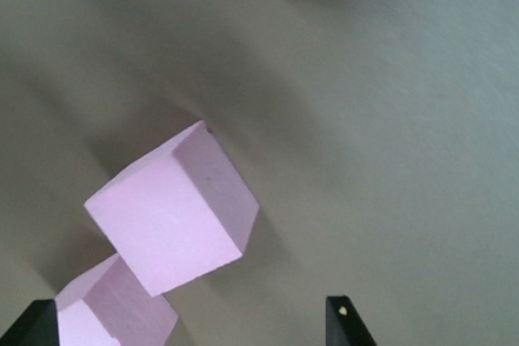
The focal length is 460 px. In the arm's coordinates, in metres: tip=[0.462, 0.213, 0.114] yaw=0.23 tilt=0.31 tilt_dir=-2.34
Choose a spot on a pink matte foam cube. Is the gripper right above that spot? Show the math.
Pink matte foam cube: at (177, 212)
Spot straight below the gripper: (237, 214)
Error right in the image: about -0.027 m
Error up in the image: about 0.005 m
Image right, in the arm's axes = (cos(yaw), sin(yaw)) = (cos(0.23), sin(0.23)) = (0.974, 0.228)
Image up, in the arm's axes = (-sin(yaw), cos(yaw)) = (-0.228, 0.974)
Move = error right * image right + error up * image up = -0.027 * (0.974, 0.228) + 0.005 * (-0.228, 0.974) = (-0.027, -0.001) m
Target = tip + move = (0.462, 0.213) + (-0.027, -0.001) = (0.435, 0.212) m
Length of the move = sqrt((-0.027)^2 + (-0.001)^2) = 0.027 m
Lined up (within 0.02 m)? 0.027 >= 0.02, so no
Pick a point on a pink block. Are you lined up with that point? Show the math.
Pink block: at (114, 326)
Spot straight below the gripper: (237, 214)
Error right in the image: about -0.072 m
Error up in the image: about -0.077 m
Image right, in the arm's axes = (cos(yaw), sin(yaw)) = (cos(0.23), sin(0.23)) = (0.974, 0.228)
Image up, in the arm's axes = (-sin(yaw), cos(yaw)) = (-0.228, 0.974)
Move = error right * image right + error up * image up = -0.072 * (0.974, 0.228) + (-0.077) * (-0.228, 0.974) = (-0.053, -0.091) m
Target = tip + move = (0.462, 0.213) + (-0.053, -0.091) = (0.409, 0.122) m
Length of the move = sqrt((-0.053)^2 + (-0.091)^2) = 0.105 m
Lined up (within 0.02 m)? 0.105 >= 0.02, so no
